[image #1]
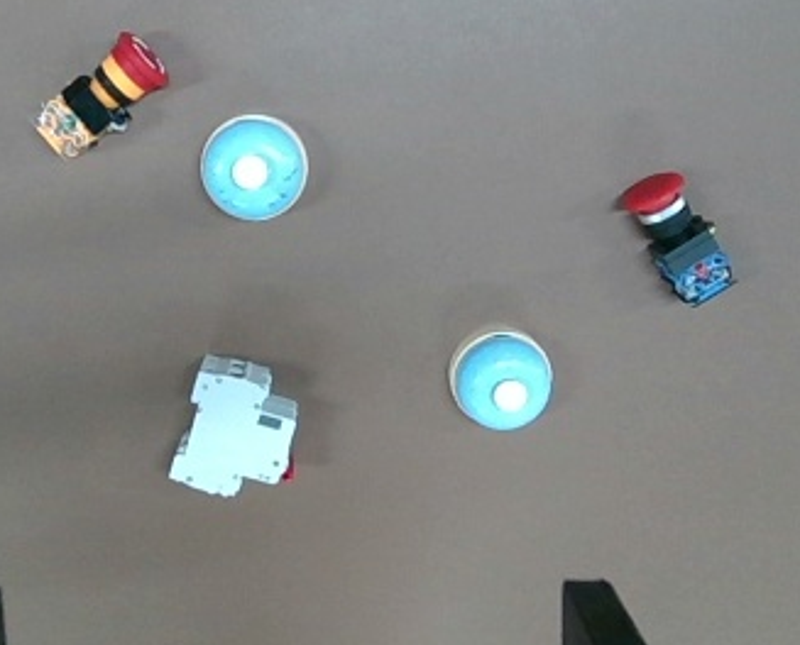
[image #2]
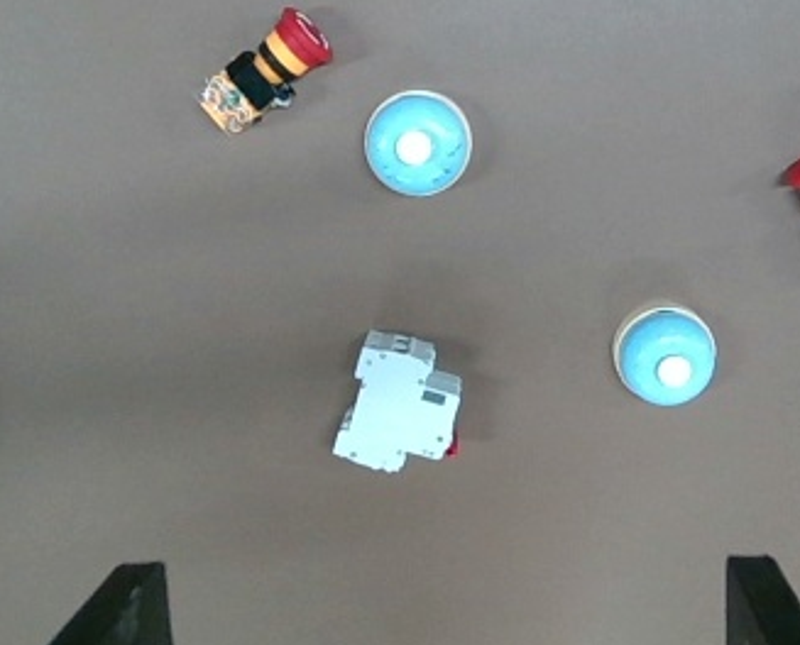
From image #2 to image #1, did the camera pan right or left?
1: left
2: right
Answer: 2
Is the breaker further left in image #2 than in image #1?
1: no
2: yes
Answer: 1
